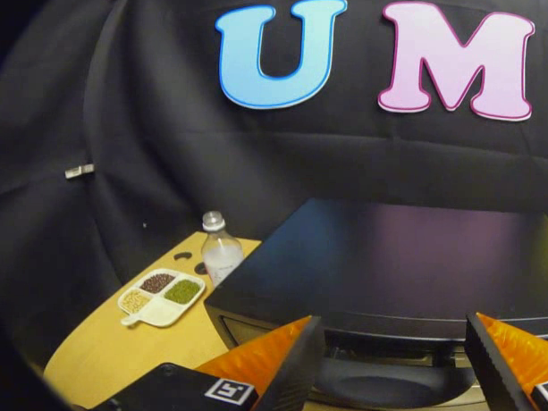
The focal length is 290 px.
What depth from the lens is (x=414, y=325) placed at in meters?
0.147

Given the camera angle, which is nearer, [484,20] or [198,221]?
[484,20]

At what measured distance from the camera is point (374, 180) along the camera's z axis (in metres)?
0.635

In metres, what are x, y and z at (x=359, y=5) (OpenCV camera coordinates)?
(0.133, -0.517, 0.499)

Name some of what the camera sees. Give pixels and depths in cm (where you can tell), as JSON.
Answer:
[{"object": "divided dish", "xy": [161, 296], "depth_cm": 50.1}, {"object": "oven", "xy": [413, 270], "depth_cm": 20.0}, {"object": "round wooden table", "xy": [110, 347]}, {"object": "bottle", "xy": [221, 247], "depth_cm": 38.3}]

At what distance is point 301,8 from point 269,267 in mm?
649

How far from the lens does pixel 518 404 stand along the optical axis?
0.139ft

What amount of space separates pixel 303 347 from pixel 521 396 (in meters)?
0.088

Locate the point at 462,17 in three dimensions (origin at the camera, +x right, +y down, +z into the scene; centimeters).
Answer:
(36.0, -50.1, 42.5)

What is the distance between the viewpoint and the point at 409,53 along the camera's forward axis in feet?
1.658

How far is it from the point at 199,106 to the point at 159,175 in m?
0.255

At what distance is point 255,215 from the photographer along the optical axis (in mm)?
770

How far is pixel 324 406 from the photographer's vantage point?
9.85 inches

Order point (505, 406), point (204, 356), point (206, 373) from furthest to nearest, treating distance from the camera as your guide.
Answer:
point (204, 356), point (206, 373), point (505, 406)

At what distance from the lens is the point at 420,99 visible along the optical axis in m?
0.536

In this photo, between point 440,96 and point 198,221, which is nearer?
point 440,96

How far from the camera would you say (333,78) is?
58.4 cm

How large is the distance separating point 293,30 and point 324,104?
22.5 centimetres
